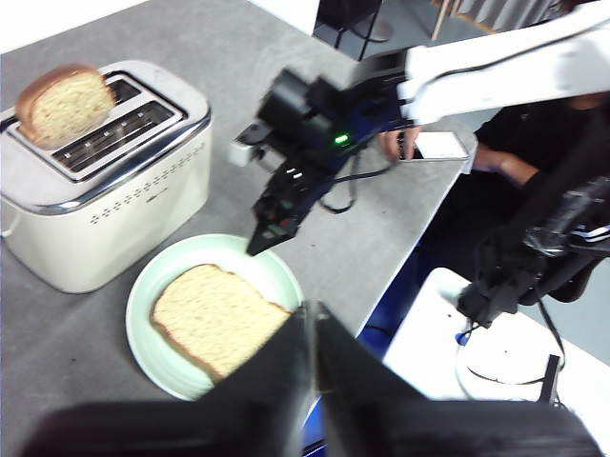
range to pixel <335, 150>: 43.1 centimetres
camera depth of the phone at pixel <434, 145>: 88.2 centimetres
pixel <422, 80> z distance from camera: 38.1 centimetres
distance camera to the plate at pixel <153, 287>: 55.4 centimetres
depth at the toaster at pixel <106, 210>: 45.0 centimetres
the bread at pixel <214, 319> depth from viewpoint: 53.7 centimetres
